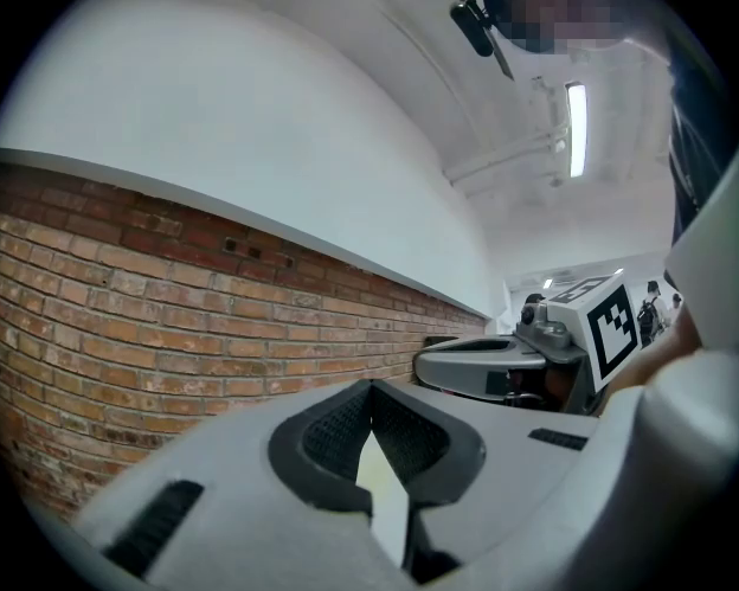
Given 67cm, is the spot at (227, 387) nearer the camera than that? Reply YES or NO. YES
The spot at (277, 263) — depth? approximately 54.6cm
Which of the spot at (503, 293) or the spot at (328, 314) is the shorter distance from the camera? the spot at (328, 314)
Distance from camera: which is greater, the spot at (467, 231) or the spot at (526, 269)? the spot at (526, 269)
